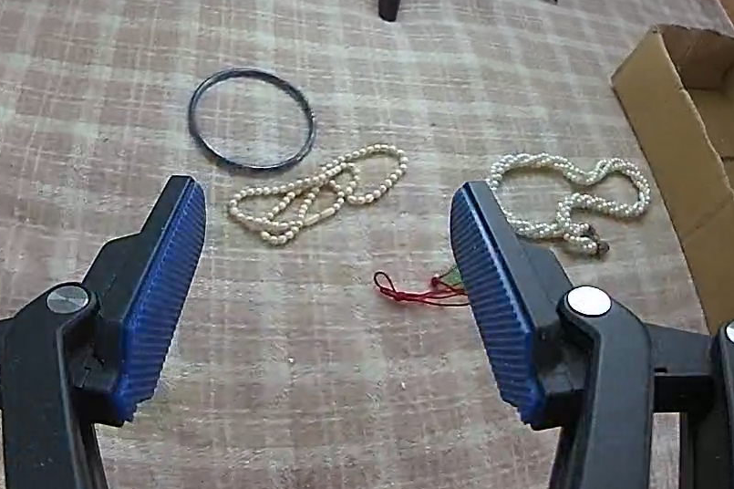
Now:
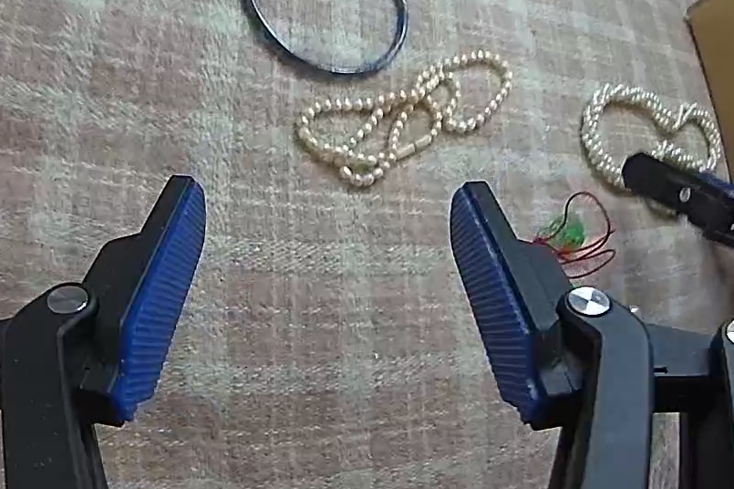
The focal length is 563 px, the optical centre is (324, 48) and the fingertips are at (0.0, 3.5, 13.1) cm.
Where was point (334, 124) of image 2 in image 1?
[257, 203]
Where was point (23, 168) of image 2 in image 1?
[47, 236]
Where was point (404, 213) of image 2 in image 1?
[312, 262]
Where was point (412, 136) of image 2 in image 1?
[319, 209]
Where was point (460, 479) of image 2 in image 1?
[374, 465]
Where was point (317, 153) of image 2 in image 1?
[244, 223]
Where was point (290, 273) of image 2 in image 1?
[223, 300]
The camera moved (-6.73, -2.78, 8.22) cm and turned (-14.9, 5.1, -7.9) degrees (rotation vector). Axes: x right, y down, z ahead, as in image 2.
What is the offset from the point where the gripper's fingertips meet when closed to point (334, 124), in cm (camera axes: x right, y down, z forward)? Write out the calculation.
Match in image 1: (257, 203)
Lens distortion: small
With the camera's turn undone = (257, 203) rotated by (14.9, -5.1, 7.9) degrees = (198, 41)
Shift in x = 198 - 334 = -136 px
Pixels from centre = 198 - 324 = -126 px
Depth = (focal length · move right - pixels from centre · move ahead) / shift = (563 · (-6.73) - (-126) · 8.22) / (-136) = (-3788.99 - (-1035.72)) / (-136) = -2753.27 / (-136) = 20.2 cm
Right of the camera = (x - centre x) · depth / focal length = (334 - 324) · 20.2 / 563 = 0.4 cm
Down from the camera = (y - centre y) · depth / focal length = (124 - 48) · 20.2 / 563 = 2.7 cm
From the fingertips = (right, down, depth) - fingertips = (0.4, 2.7, 20.2) - (0.0, 3.5, 13.1) = (0.4, -0.8, 7.1) cm
Between the fingers? no
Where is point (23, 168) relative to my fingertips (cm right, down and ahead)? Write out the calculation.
Match in image 1: (47, 236)
Lens distortion: too large to triangulate
Depth ≈ 14.4 cm
Right of the camera ≈ -8.7 cm
Down from the camera ≈ 3.5 cm
From the fingertips = (right, down, depth) - fingertips = (-8.7, 3.5, 14.4) - (0.0, 3.5, 13.1) = (-8.7, 0.0, 1.3) cm
Between the fingers? no
